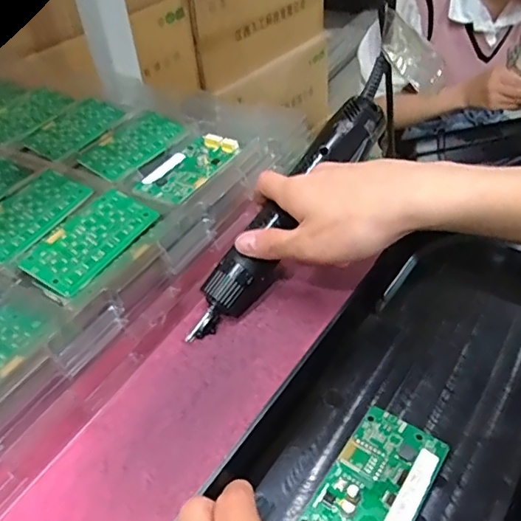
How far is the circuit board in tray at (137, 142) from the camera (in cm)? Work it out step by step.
Edge pixels: (90, 170), (174, 120)
True size ~ 8.8 cm
Apparent size = sqrt((174 - 90)**2 + (170 - 120)**2) = 98 px
Focal length ~ 540 px
Depth = focal length * true size / apparent size = 540 * 8.8 / 98 = 48.5 cm
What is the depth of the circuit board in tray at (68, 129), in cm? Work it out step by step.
Edge pixels: (36, 154), (112, 105)
True size ~ 8.6 cm
Apparent size = sqrt((112 - 36)**2 + (154 - 105)**2) = 90 px
Depth = focal length * true size / apparent size = 540 * 8.6 / 90 = 51.6 cm
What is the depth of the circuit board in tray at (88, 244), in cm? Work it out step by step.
Edge pixels: (42, 285), (136, 199)
True size ~ 9.1 cm
Apparent size = sqrt((136 - 42)**2 + (285 - 199)**2) = 127 px
Depth = focal length * true size / apparent size = 540 * 9.1 / 127 = 38.7 cm
